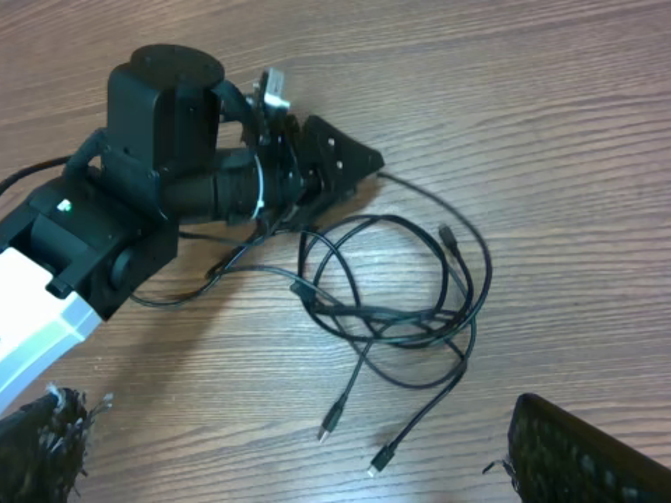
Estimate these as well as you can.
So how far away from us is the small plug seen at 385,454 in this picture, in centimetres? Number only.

43.7

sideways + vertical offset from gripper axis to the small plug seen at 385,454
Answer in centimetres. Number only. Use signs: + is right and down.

[+7.6, +29.2]

